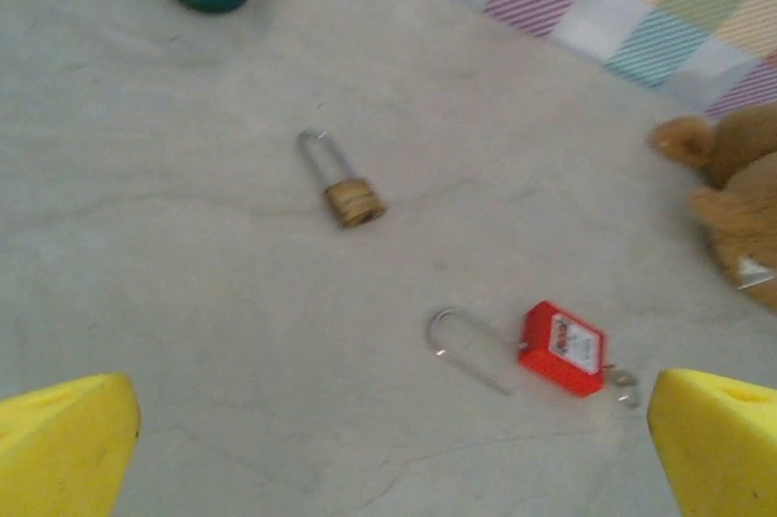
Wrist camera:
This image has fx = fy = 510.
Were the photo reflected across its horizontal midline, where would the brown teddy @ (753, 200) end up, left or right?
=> right
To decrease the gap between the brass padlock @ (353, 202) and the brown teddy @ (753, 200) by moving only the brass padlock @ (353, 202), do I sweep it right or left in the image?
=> right
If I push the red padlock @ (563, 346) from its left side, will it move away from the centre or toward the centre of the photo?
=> away from the centre
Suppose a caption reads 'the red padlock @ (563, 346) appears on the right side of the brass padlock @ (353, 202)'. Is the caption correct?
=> yes
